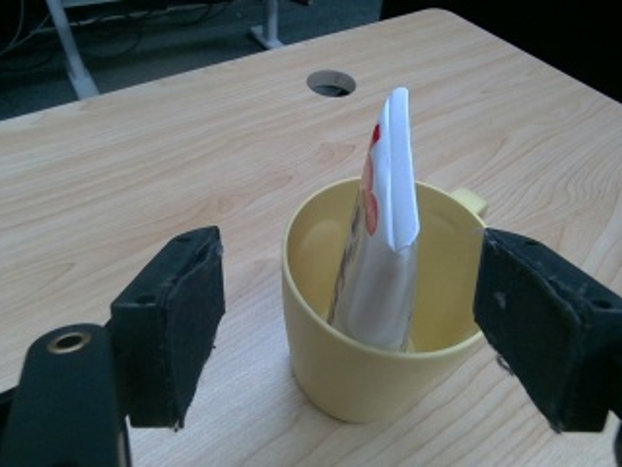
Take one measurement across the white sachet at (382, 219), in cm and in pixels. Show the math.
Real size ≈ 8.2 cm
Edge pixels: (366, 346), (400, 87)
Size in the image = √((400 - 366)² + (346 - 87)²) = 261 px
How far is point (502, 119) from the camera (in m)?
0.403
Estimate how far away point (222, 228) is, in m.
0.292
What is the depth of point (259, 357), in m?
0.236
